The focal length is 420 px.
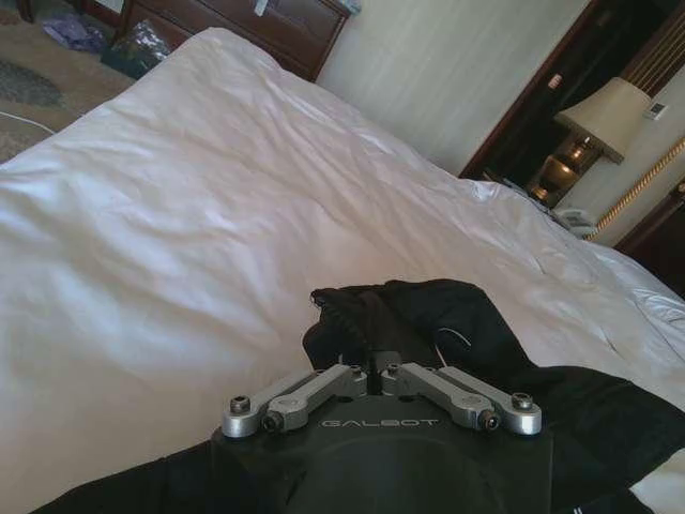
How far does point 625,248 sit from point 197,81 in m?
2.148

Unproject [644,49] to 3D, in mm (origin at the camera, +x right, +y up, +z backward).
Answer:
(1791, 1270, -2496)

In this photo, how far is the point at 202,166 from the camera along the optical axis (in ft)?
1.699

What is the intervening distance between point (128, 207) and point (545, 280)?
0.917 meters

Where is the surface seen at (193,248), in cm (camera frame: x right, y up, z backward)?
(-14.3, 1.3, -39.8)

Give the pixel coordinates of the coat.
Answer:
[448, 321]

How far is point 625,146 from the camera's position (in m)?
2.230

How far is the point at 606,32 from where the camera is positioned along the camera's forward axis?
3120 millimetres

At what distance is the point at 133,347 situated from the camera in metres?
0.283

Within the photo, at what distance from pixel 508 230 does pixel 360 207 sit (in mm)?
771

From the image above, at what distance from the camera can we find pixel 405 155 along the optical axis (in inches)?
53.72

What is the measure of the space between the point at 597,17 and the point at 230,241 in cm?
375.1

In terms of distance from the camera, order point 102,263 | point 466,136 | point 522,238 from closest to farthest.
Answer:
point 102,263 → point 522,238 → point 466,136

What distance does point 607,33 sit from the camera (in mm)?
3123

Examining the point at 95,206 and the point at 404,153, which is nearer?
the point at 95,206

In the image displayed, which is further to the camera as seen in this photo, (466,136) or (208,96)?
(466,136)

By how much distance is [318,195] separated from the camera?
65.8cm

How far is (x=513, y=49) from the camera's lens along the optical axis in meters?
3.266
